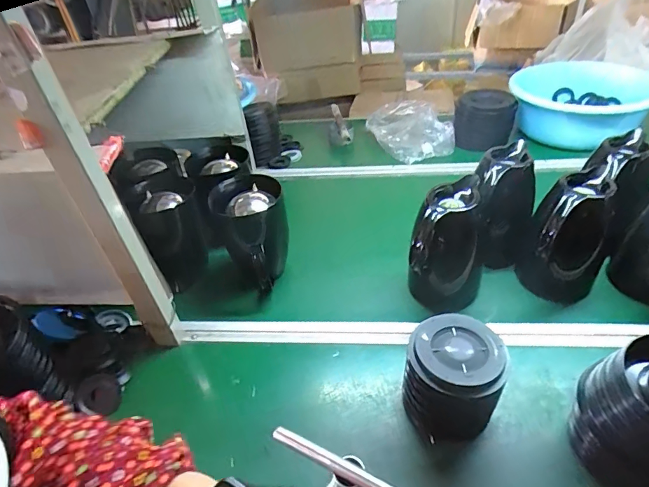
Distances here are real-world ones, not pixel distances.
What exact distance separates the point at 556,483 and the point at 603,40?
1.866 meters

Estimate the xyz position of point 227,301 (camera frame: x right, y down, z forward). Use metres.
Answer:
(-0.181, 0.109, 0.772)

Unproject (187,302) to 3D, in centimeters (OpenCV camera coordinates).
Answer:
(-26.1, 11.3, 79.3)

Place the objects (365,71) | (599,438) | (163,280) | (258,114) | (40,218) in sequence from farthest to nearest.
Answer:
(365,71) > (258,114) > (163,280) > (40,218) > (599,438)

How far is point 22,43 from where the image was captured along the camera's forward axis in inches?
16.45

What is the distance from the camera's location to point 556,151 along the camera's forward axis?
1141 mm

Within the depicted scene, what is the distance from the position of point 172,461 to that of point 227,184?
51.7 cm

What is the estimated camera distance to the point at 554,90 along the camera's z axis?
4.077ft

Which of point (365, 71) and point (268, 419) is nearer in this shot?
point (268, 419)

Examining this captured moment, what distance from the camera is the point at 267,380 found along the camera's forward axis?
64.2 centimetres

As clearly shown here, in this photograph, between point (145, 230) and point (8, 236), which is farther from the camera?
point (145, 230)

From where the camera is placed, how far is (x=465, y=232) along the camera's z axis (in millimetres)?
693

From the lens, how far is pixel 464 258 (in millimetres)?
709

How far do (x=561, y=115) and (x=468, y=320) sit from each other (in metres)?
0.854

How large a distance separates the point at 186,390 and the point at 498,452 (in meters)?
0.462

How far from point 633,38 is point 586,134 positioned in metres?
0.854

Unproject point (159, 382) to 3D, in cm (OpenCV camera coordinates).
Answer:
(-26.2, 22.2, 65.6)

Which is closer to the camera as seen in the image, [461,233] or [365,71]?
[461,233]

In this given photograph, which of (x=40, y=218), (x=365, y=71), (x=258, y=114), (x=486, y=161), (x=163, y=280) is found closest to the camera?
(x=40, y=218)

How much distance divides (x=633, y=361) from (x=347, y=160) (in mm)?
938

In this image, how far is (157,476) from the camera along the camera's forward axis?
1.038 ft

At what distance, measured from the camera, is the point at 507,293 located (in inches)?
28.82

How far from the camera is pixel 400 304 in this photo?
740 millimetres
